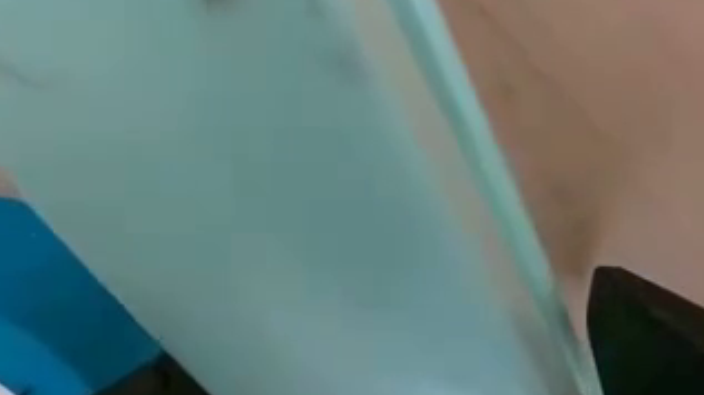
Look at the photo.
the depth at the point at column 687, row 38? Answer in a sentence.
The distance from the camera to the point at column 687, row 38 is 9.5 centimetres.
I need to know which of the point at column 49, row 302 and the point at column 369, row 387 is farther from the camera. Answer in a sentence.
Of the two, the point at column 49, row 302 and the point at column 369, row 387, the farther is the point at column 49, row 302.
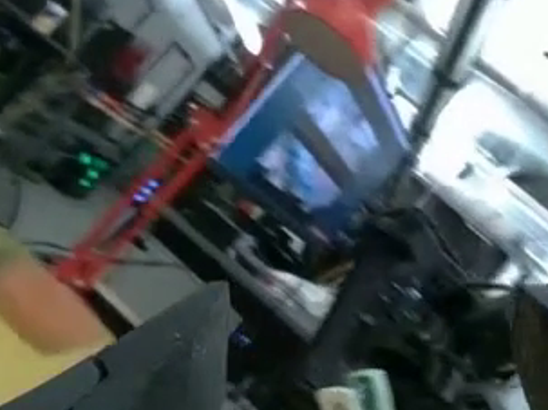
the depth at the point at column 257, row 9? Answer in a sentence.
The distance from the camera to the point at column 257, row 9 is 487.5 centimetres.
I need to know which of the point at column 283, row 295 and the point at column 467, row 183 is farther from the camera. Answer in a sentence.
Of the two, the point at column 283, row 295 and the point at column 467, row 183, the farther is the point at column 467, row 183.
